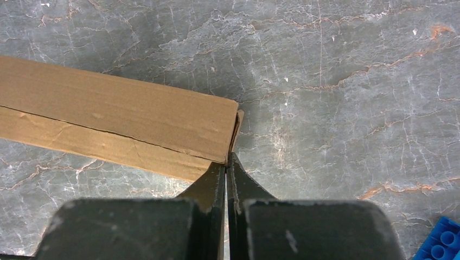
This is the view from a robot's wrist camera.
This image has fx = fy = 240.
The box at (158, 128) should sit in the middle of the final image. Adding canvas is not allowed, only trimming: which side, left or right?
right

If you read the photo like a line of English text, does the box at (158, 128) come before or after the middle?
before

